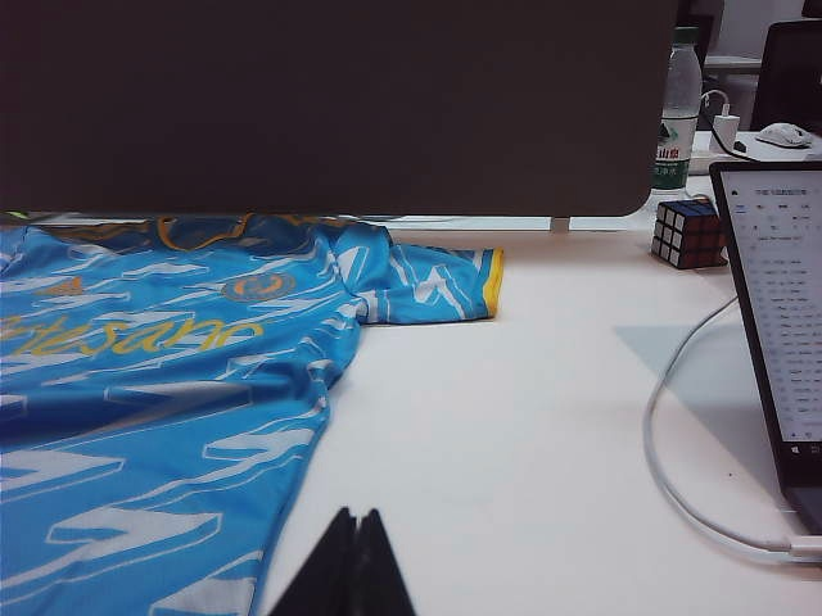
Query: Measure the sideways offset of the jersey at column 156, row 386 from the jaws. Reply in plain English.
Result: The lateral move that lines the hand up with the jersey at column 156, row 386 is 17.6 centimetres to the left.
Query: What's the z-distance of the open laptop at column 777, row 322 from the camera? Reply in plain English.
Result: The depth of the open laptop at column 777, row 322 is 32.3 centimetres.
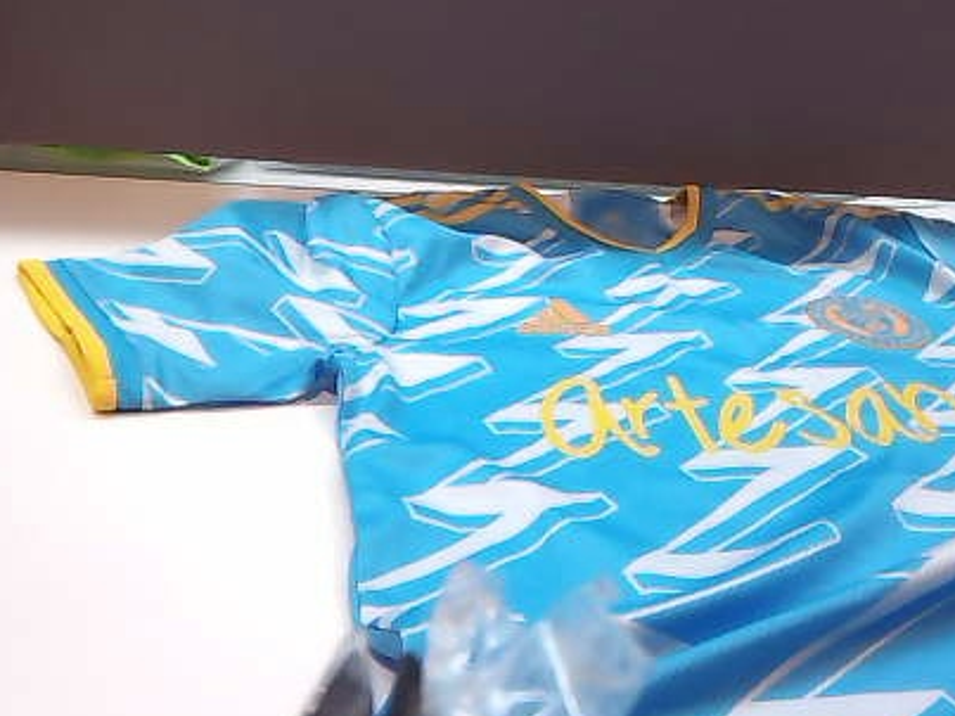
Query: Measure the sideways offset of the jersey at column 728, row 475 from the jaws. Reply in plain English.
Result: The lateral move that lines the hand up with the jersey at column 728, row 475 is 11.4 centimetres to the right.
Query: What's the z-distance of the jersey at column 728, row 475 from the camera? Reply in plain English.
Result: The depth of the jersey at column 728, row 475 is 47.8 centimetres.
